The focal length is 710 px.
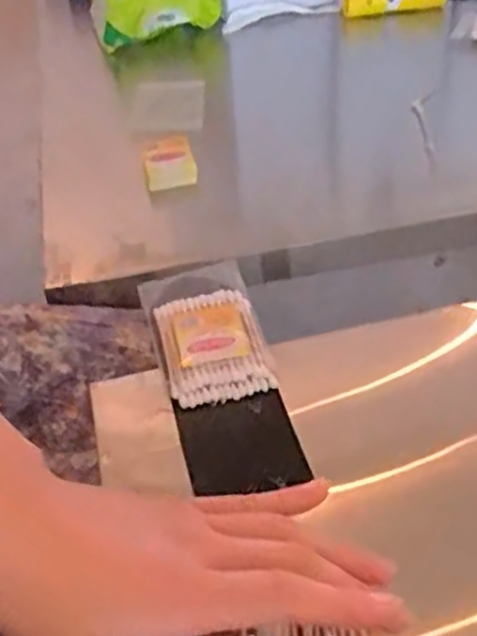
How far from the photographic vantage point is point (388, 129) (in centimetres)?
90.2

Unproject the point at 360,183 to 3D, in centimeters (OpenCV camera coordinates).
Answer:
(16.4, -18.2, 97.9)

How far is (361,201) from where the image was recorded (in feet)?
3.254

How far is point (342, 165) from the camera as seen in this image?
98.1 centimetres

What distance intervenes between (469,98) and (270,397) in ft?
1.788

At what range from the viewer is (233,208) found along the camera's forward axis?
89.6 cm

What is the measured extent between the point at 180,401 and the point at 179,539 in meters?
0.127

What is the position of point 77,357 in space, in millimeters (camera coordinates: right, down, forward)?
(-104, 25, 456)

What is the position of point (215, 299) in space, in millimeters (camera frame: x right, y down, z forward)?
(-14, -12, 444)

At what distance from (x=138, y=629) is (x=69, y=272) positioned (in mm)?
308

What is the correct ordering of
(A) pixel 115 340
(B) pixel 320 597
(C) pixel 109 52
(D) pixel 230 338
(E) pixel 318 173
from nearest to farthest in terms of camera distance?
(B) pixel 320 597, (D) pixel 230 338, (A) pixel 115 340, (C) pixel 109 52, (E) pixel 318 173

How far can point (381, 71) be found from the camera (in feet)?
2.820

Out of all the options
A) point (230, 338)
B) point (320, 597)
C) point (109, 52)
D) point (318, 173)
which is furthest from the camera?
point (318, 173)

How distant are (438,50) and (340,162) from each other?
21.6 centimetres

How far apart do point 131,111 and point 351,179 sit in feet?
1.273

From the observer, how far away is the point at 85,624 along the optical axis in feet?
0.825

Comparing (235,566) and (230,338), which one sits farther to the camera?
(230,338)

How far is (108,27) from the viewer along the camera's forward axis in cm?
75.9

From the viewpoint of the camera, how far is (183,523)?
0.944 ft

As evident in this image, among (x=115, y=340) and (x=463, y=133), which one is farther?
(x=463, y=133)

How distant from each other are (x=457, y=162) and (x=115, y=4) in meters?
0.428

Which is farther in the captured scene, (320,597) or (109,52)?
(109,52)

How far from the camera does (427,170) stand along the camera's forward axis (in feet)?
2.961
